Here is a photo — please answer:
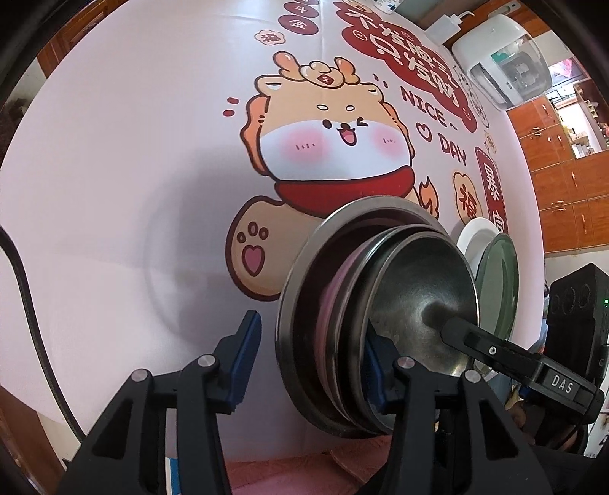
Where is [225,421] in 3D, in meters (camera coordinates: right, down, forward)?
(-0.055, 0.116, 0.131)

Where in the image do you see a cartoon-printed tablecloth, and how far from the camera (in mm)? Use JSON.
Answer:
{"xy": [113, 190], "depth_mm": 118}

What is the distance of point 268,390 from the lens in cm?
14.4

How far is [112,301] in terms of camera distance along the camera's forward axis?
0.372 feet

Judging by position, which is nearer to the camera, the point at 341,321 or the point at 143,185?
the point at 341,321

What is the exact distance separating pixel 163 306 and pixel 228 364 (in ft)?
0.26

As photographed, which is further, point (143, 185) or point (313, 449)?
point (313, 449)

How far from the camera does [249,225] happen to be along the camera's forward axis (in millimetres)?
150

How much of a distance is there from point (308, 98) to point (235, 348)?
20.6cm

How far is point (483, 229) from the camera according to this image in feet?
0.75

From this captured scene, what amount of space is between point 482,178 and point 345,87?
268 mm

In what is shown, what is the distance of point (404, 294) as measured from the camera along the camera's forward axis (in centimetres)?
13.5

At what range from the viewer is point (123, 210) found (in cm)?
12.0

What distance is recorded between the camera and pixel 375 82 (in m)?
0.21

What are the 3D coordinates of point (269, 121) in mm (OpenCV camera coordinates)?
(-27, -108, 162)

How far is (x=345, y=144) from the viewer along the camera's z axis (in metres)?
0.18

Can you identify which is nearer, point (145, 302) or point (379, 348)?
point (379, 348)

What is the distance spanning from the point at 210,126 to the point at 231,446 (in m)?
0.24
